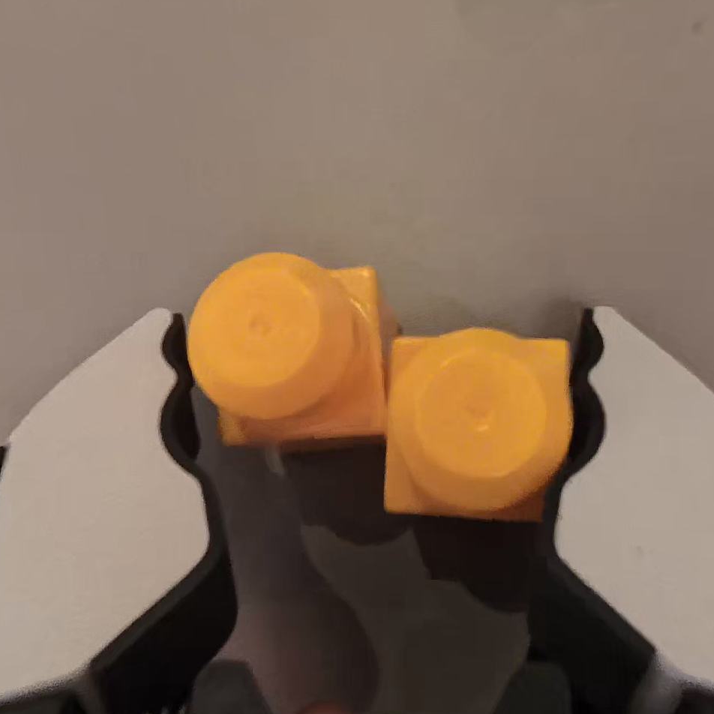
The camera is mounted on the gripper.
pixel column 649, row 493 depth estimate = 7.8 cm.
which farther pixel column 505, row 713 vs pixel column 271, row 118 = Pixel column 271, row 118.
depth at pixel column 537, row 609 = 7.4 cm.
pixel column 649, row 493–pixel column 271, row 118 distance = 13.7 cm.
